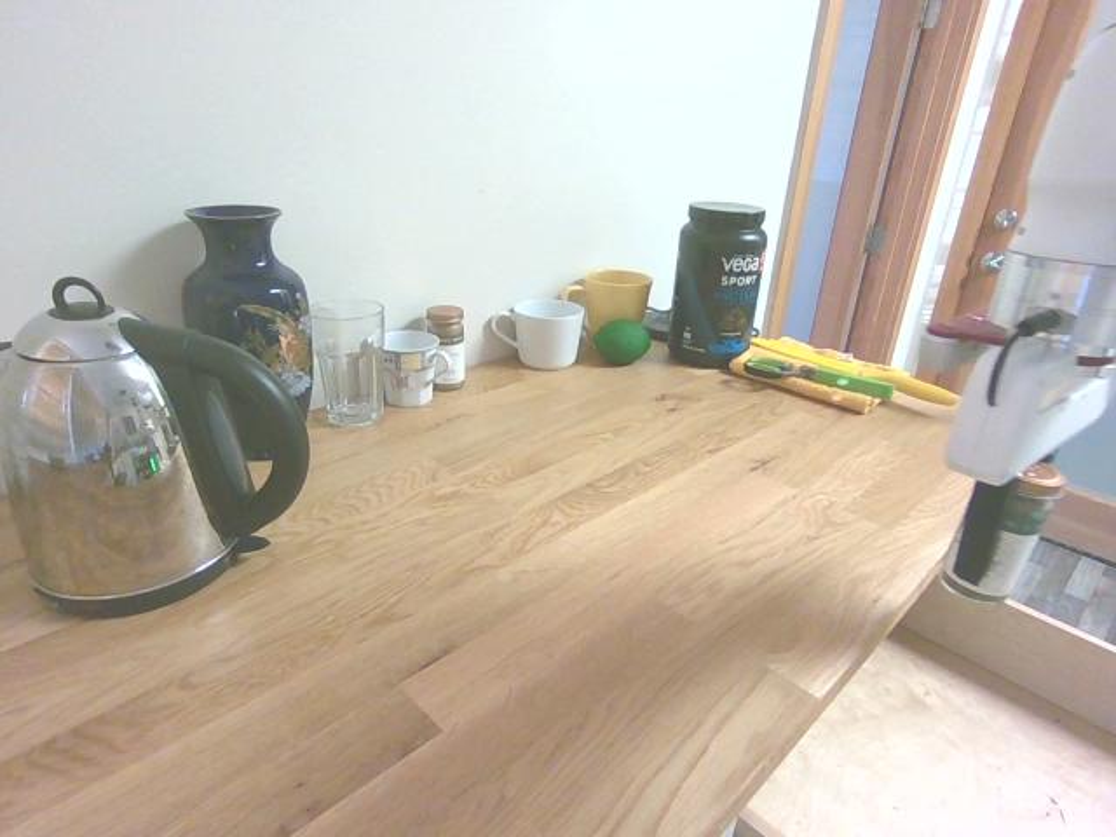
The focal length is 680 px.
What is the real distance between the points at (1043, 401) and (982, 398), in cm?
4.5
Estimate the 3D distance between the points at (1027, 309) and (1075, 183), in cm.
7.3
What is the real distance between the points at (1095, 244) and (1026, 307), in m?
0.05
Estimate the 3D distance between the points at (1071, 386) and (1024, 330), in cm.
9.6
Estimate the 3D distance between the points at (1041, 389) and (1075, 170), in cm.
12.5
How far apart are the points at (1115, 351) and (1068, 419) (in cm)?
6.5
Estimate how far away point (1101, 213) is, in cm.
38.0
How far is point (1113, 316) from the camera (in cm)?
39.0
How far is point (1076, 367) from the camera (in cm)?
41.5
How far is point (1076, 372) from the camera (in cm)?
41.6
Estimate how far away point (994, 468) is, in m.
0.39
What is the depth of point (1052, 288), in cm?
40.1
